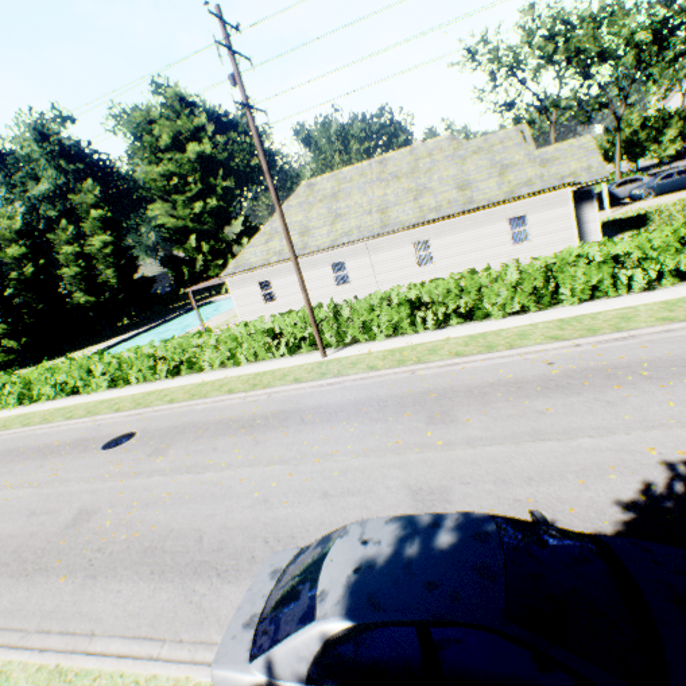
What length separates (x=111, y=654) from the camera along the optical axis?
6.19m

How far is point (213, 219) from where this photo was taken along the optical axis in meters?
51.4

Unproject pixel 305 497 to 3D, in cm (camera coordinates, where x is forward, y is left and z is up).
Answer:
(834, 72, -294)

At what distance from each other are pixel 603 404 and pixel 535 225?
1600 centimetres

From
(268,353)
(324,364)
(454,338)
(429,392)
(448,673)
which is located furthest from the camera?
(268,353)

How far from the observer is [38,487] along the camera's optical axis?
1242cm

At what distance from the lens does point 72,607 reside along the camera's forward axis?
24.0 feet

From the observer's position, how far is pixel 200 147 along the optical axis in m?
49.7

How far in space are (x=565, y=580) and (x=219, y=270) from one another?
52525 mm

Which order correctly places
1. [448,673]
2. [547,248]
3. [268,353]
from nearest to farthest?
1. [448,673]
2. [268,353]
3. [547,248]

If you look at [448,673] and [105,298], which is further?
[105,298]

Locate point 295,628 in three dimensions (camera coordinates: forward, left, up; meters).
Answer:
(3.90, 0.41, -2.51)

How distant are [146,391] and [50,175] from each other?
42.1 metres

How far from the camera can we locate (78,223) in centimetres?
5546

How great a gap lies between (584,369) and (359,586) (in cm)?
832

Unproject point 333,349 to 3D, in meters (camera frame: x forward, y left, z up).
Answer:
(16.69, 0.36, -0.23)

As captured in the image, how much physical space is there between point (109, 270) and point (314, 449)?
158 ft

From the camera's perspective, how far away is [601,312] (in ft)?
42.0

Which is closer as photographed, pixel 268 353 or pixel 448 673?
pixel 448 673

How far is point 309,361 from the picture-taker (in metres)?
16.3

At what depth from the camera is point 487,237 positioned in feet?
74.5

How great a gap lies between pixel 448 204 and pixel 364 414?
1601 centimetres

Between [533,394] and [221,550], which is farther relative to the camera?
[533,394]
